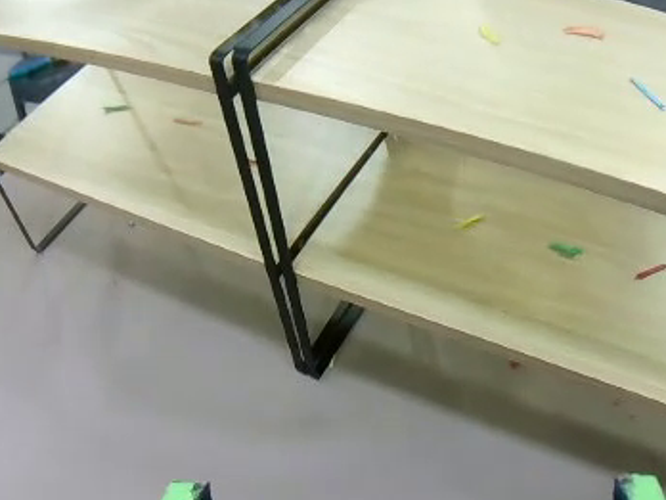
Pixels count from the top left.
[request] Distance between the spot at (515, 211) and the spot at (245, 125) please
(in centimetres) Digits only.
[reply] 24.6
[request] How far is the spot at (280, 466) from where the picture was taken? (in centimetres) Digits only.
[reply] 61.3
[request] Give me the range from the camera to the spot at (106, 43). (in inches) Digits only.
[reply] 18.9
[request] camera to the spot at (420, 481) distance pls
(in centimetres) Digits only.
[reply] 58.6
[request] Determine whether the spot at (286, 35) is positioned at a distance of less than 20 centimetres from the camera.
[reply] no
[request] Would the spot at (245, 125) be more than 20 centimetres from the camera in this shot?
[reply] yes
